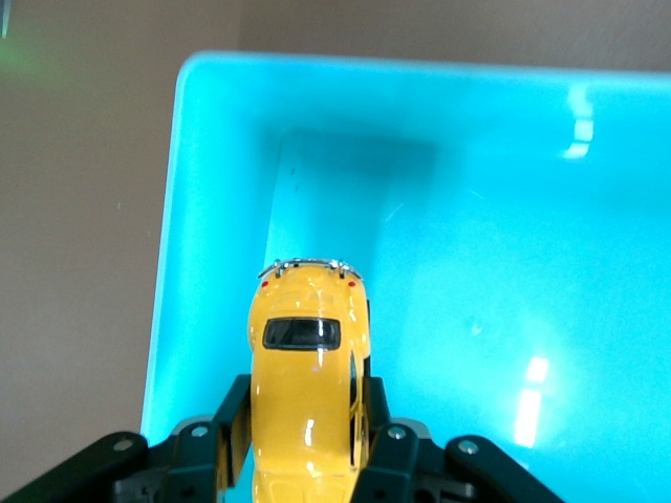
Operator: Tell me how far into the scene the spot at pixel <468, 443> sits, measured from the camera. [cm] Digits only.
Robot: 10.7
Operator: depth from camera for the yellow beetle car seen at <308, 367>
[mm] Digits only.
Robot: 137
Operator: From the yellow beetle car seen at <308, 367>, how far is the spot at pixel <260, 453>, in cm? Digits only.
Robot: 3.3
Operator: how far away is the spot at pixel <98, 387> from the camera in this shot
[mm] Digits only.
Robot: 351
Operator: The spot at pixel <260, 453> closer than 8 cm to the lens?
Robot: nope
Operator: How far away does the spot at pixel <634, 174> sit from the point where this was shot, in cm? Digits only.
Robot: 22.4
